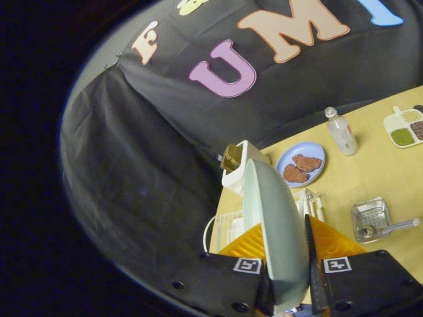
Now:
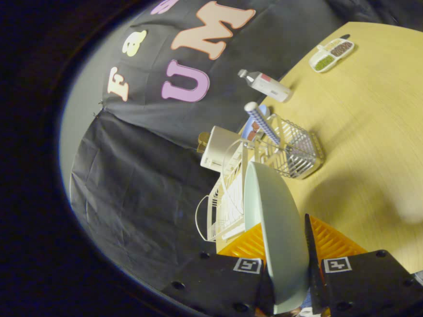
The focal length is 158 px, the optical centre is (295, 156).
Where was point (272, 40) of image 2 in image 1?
[346, 72]
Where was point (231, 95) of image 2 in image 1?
[268, 106]
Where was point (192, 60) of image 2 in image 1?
[251, 51]
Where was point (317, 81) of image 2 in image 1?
[391, 153]
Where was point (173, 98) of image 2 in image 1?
[200, 83]
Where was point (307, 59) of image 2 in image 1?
[378, 115]
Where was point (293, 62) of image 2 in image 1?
[350, 100]
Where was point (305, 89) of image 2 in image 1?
[376, 153]
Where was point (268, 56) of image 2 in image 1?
[332, 85]
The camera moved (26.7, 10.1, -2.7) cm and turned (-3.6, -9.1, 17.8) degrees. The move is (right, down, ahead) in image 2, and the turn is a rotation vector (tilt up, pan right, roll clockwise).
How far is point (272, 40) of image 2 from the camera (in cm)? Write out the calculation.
In image 1: (346, 72)
Lens distortion: too large to triangulate
Depth by eye ~ 52.6 cm
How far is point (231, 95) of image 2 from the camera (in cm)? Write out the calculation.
In image 1: (268, 106)
Lens distortion: too large to triangulate
Depth by eye ~ 77.8 cm
